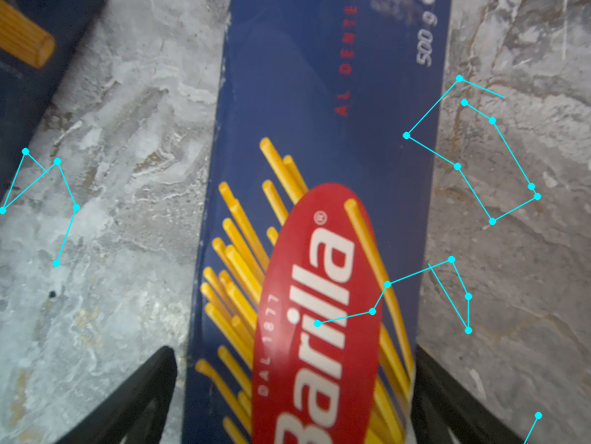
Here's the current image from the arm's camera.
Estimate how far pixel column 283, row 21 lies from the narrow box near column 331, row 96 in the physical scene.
3 cm
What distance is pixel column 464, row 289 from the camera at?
11 cm
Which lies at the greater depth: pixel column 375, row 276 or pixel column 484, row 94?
pixel column 484, row 94
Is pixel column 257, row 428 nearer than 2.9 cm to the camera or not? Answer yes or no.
no
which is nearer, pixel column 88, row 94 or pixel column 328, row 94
pixel column 328, row 94
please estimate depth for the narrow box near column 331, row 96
7 cm
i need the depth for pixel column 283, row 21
7 cm
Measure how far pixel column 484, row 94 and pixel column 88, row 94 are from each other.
17 cm
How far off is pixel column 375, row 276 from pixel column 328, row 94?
5 cm
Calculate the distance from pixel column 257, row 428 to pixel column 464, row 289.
10 cm
